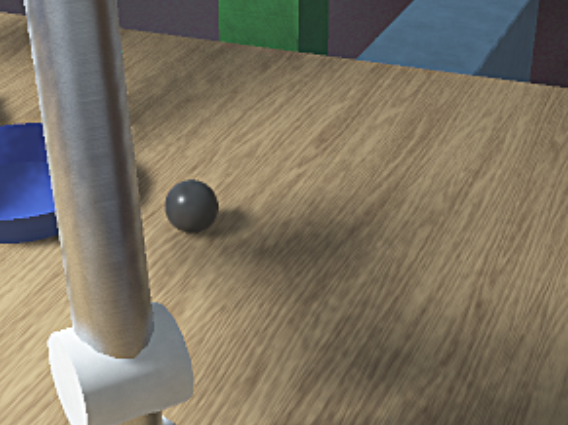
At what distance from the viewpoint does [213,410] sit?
88.0 centimetres

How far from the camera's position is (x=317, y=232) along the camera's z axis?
1.128 meters

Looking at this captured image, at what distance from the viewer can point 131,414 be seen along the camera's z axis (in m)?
0.723

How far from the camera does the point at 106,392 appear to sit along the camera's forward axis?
0.702 metres

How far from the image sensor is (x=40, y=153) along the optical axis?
125.9 centimetres

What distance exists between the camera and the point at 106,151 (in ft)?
2.124

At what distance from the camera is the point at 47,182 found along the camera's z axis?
47.76 inches

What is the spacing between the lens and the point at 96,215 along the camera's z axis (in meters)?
0.662
